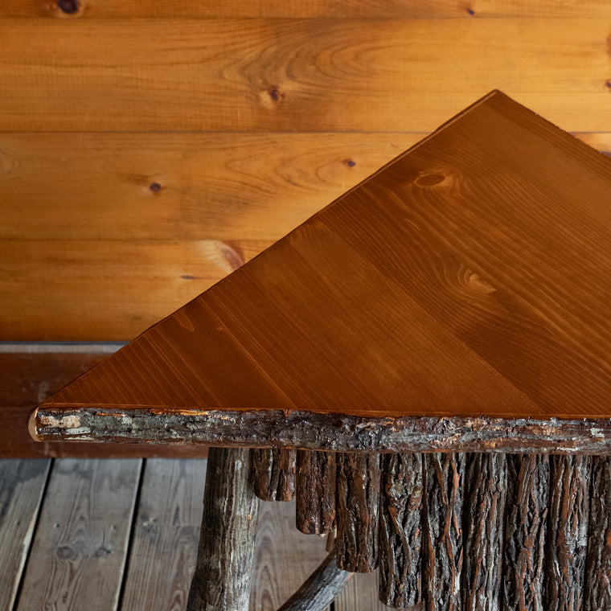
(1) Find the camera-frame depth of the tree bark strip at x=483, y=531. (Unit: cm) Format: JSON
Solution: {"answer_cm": 143}
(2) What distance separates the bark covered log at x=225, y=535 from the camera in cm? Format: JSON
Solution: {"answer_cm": 155}
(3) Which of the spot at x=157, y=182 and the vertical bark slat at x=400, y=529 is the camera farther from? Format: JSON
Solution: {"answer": "spot at x=157, y=182"}
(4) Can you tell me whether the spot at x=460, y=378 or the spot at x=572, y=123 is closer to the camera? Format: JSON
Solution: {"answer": "spot at x=460, y=378"}
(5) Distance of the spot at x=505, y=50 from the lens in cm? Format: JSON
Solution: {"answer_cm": 210}
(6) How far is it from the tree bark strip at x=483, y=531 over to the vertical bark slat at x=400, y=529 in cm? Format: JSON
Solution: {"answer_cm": 10}
